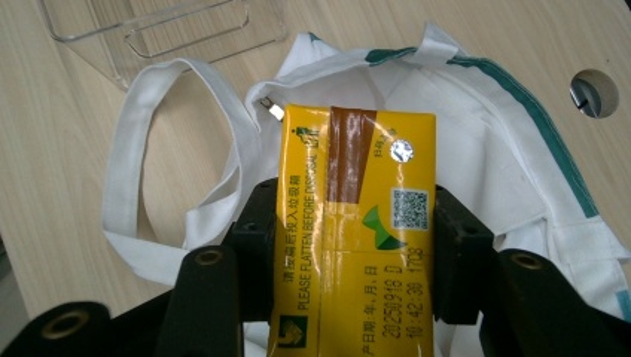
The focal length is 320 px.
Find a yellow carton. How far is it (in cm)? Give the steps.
Pixel: (357, 174)
Endpoints: (277, 231), (431, 233)
Apparent span = sqrt((431 - 277)^2 + (233 - 231)^2) = 154 px
Real span: about 3.4 cm
Distance from the camera = focal length * real span / apparent span = 320 * 3.4 / 154 = 7.1 cm
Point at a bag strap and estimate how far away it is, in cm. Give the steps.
Pixel: (154, 259)
Endpoints: (155, 280), (209, 65)
Apparent span = sqrt((209 - 155)^2 + (280 - 65)^2) = 222 px
Real span: about 15.1 cm
Distance from the camera = focal length * real span / apparent span = 320 * 15.1 / 222 = 21.8 cm
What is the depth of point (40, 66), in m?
0.268
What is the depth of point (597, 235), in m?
0.207
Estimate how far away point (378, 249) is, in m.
0.070
